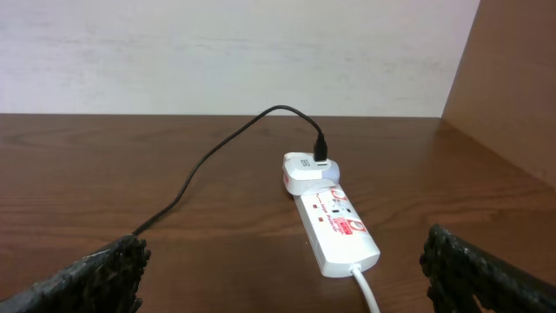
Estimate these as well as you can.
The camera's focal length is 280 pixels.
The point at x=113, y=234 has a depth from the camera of 0.31 m.
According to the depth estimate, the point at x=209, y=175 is 0.42 m from the camera.
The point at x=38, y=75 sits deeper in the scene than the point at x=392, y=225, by 0.16 m.
